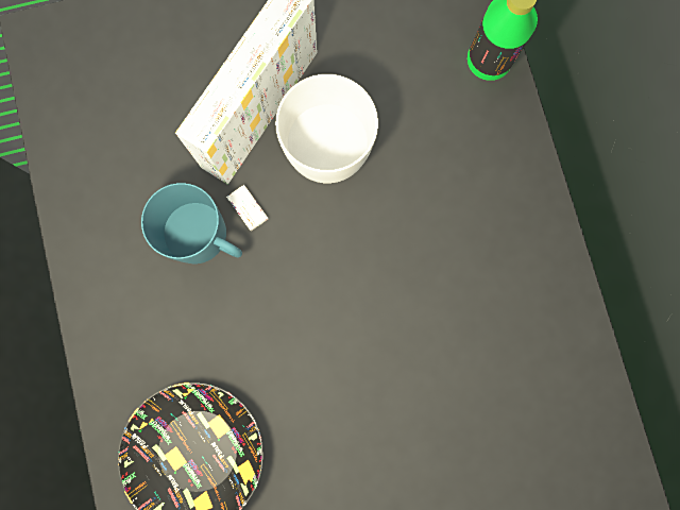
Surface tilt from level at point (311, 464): 0 deg
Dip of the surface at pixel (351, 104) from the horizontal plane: 82 deg
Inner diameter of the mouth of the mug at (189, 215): 85 millimeters
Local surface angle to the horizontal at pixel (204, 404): 42 deg
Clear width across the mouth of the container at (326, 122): 116 millimeters
